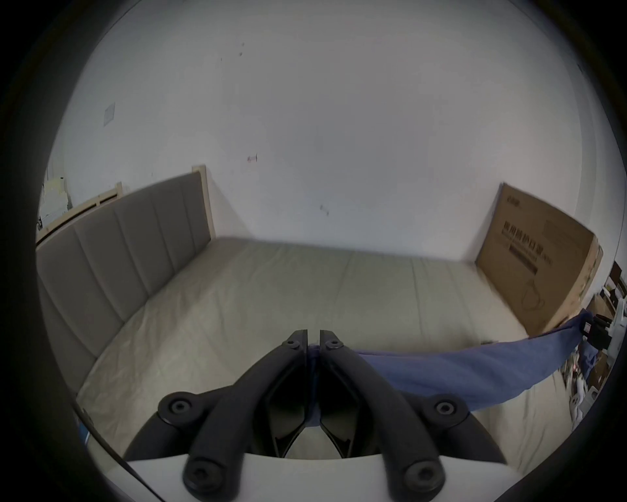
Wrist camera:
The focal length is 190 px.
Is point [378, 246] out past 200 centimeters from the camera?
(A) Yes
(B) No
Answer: B
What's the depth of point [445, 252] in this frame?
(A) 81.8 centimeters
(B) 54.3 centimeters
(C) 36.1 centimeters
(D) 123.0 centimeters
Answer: A
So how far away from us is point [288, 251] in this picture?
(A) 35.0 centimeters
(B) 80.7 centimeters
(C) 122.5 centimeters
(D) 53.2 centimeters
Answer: B
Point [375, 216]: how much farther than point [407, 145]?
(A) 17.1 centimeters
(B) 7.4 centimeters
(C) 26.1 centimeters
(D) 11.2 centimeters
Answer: A
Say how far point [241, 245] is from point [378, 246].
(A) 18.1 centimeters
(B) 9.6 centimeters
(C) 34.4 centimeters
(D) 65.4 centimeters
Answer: D
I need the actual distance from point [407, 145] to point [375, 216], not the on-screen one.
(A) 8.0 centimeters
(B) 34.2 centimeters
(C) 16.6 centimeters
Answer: B
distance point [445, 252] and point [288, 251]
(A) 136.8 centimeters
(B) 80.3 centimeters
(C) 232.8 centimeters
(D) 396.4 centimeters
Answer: B
